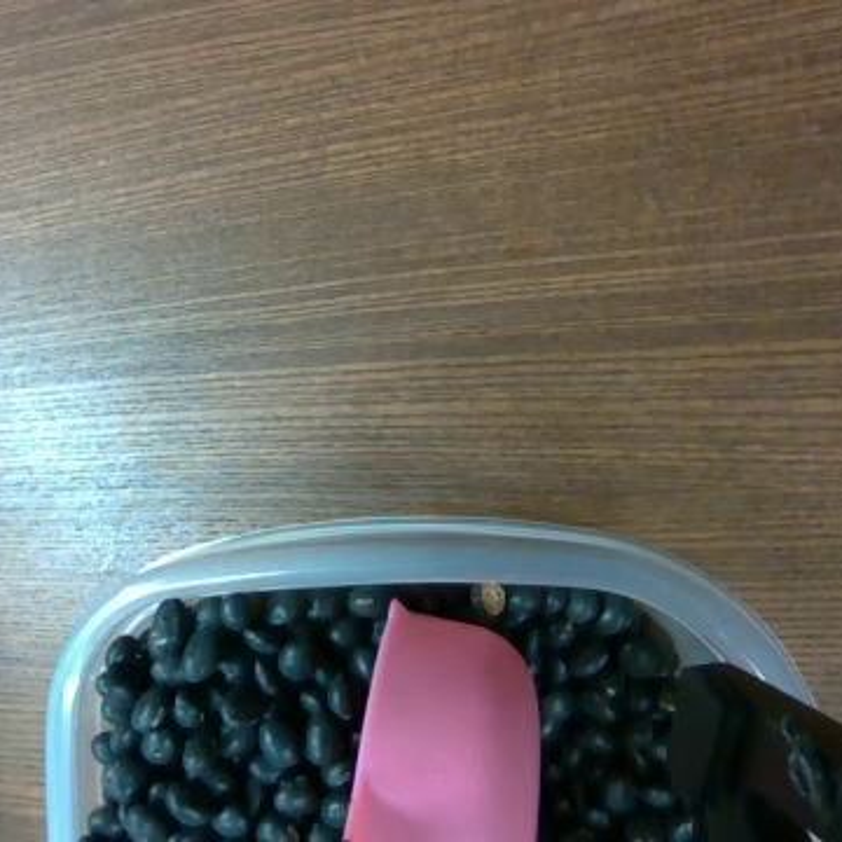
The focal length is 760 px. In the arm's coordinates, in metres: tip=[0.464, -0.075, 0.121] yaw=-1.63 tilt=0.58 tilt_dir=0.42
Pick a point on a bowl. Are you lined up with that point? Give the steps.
Bowl: at (389, 550)
Spot straight below the gripper: (425, 607)
Error right in the image ≈ -0.006 m
Error up in the image ≈ 0.013 m
Image right, in the arm's axes = (cos(yaw), sin(yaw)) = (cos(-1.63), sin(-1.63)) = (-0.059, -0.998)
Image up, in the arm's axes = (-sin(yaw), cos(yaw)) = (0.998, -0.059)
Move = error right × image right + error up × image up = -0.006 × (-0.059, -0.998) + 0.013 × (0.998, -0.059) = (0.013, 0.005) m
Target = tip + move = (0.464, -0.075) + (0.013, 0.005) = (0.477, -0.070) m
Distance to move = √(0.013² + 0.005²) = 0.014 m
Lined up (within 0.02 m)? 0.014 < 0.02, so yes
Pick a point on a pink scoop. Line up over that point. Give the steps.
Pink scoop: at (452, 737)
Spot straight below the gripper: (425, 607)
Error right in the image ≈ 0.008 m
Error up in the image ≈ -0.022 m
Image right, in the arm's axes = (cos(yaw), sin(yaw)) = (cos(-1.63), sin(-1.63)) = (-0.059, -0.998)
Image up, in the arm's axes = (-sin(yaw), cos(yaw)) = (0.998, -0.059)
Move = error right × image right + error up × image up = 0.008 × (-0.059, -0.998) + (-0.022) × (0.998, -0.059) = (-0.022, -0.007) m
Target = tip + move = (0.464, -0.075) + (-0.022, -0.007) = (0.442, -0.082) m
Distance to move = √((-0.022)² + (-0.007)²) = 0.023 m
Lined up to begin with (within 0.02 m)? 0.023 ≥ 0.02, so no
